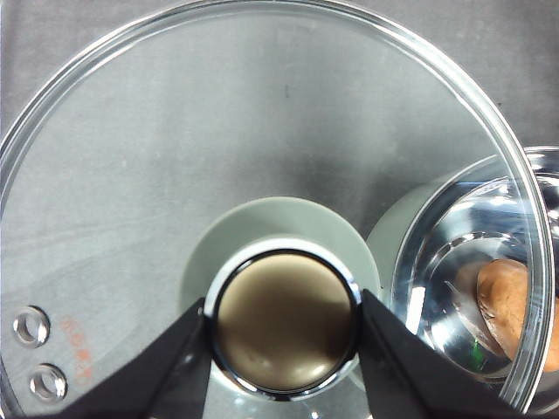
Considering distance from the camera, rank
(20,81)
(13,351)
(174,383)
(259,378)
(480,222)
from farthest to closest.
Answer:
(20,81) → (13,351) → (480,222) → (259,378) → (174,383)

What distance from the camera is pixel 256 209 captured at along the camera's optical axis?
128mm

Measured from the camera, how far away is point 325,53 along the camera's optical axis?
1.493ft

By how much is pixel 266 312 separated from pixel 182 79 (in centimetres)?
39.8

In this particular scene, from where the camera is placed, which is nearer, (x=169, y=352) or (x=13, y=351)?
(x=169, y=352)

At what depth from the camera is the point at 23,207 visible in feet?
1.38

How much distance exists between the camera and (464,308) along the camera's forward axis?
369mm

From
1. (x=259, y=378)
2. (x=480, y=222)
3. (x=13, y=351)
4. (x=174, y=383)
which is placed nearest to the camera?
(x=174, y=383)

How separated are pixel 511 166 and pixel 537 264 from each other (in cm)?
4.5

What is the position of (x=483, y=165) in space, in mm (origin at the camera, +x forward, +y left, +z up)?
(286, -138, 31)

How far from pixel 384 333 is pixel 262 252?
38mm

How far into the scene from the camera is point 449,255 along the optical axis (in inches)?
15.01

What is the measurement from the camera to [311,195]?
42.6 cm

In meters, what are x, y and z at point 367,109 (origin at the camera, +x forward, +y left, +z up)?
(0.444, -0.085, 0.111)

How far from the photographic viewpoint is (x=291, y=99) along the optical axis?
17.52 inches

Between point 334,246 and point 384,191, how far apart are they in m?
0.31

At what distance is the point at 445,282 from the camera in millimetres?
377

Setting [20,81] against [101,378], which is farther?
[20,81]

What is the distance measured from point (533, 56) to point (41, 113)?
0.50 m

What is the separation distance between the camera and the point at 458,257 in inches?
14.92

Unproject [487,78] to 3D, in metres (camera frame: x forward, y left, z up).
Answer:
(0.452, -0.223, 0.148)

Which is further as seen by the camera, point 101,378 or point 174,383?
point 101,378

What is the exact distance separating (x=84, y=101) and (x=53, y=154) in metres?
0.07
